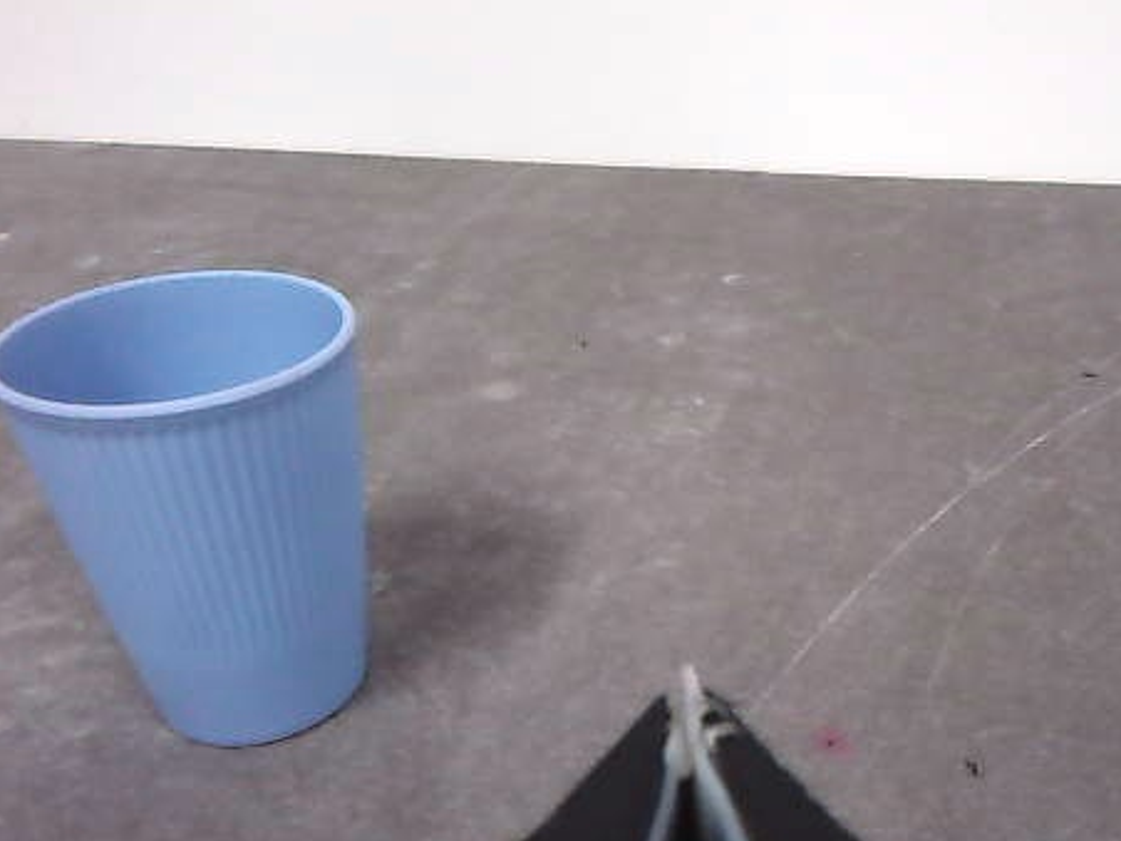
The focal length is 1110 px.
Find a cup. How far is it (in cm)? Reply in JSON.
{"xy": [182, 410], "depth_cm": 23.5}
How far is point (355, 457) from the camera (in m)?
0.28
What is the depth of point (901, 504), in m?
0.40
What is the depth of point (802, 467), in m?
0.42
